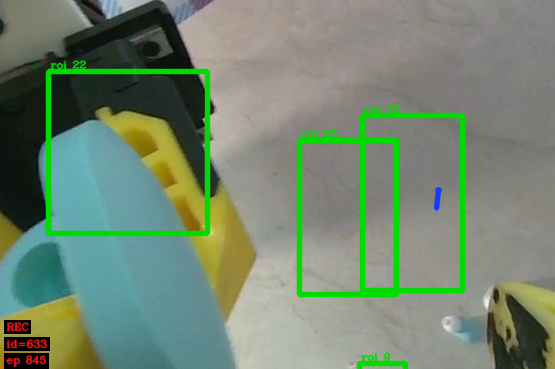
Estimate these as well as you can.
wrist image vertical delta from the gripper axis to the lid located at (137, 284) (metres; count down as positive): -0.02
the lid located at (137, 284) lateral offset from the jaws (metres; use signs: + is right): -0.03
